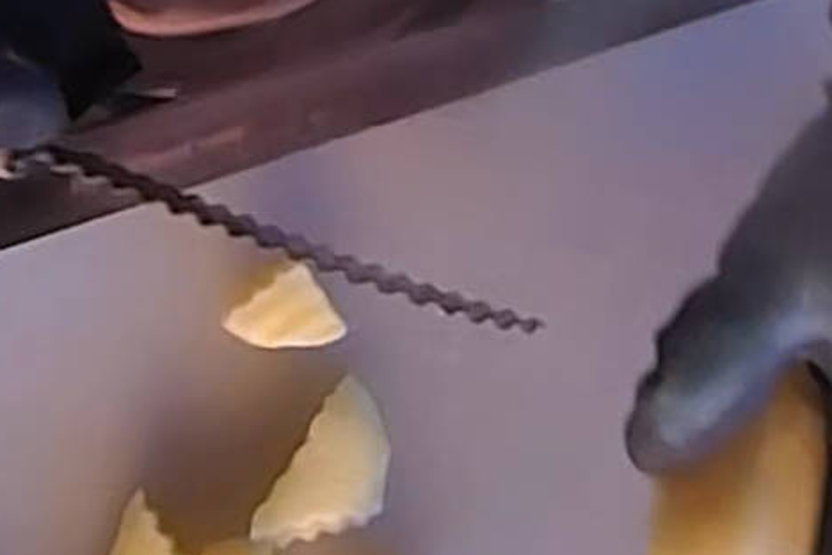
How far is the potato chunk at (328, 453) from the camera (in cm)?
36.5
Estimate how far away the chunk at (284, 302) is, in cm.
37.1
